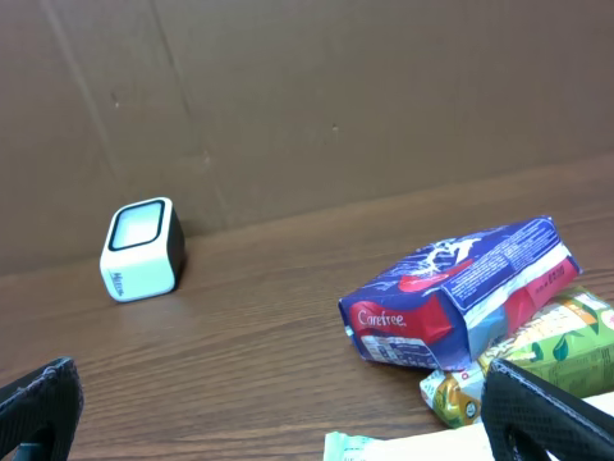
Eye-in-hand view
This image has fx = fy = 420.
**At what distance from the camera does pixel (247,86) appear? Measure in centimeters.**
roughly 56.4 cm

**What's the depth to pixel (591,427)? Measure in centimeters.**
roughly 6.7 cm

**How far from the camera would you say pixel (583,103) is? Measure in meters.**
roughly 0.561 m

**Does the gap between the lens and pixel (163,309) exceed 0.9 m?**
no

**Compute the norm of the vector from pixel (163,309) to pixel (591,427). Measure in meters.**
roughly 0.477 m

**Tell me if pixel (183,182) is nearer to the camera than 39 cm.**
no

